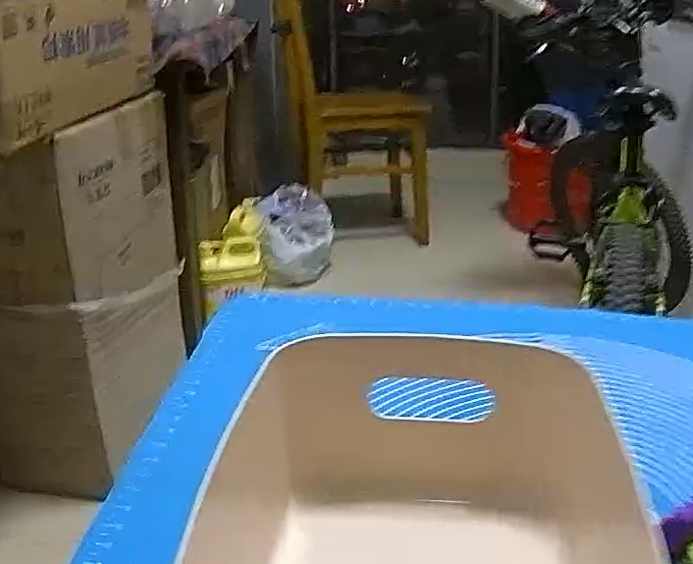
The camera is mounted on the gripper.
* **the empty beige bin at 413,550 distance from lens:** 1.5 feet
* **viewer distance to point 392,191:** 8.4 feet
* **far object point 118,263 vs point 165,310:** Point 165,310
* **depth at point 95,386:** 3.6 feet
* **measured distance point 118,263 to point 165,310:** 0.7 feet
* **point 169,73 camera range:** 4.3 feet
